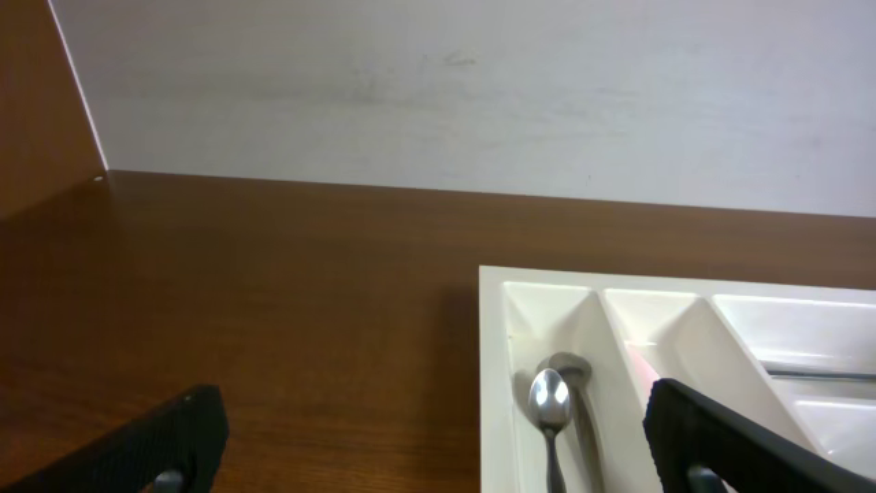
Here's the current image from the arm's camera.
Is the separation between the spoon at (549,392) and the tool tip below 30 cm? Write 1 for yes and 0 for no.
Answer:
1
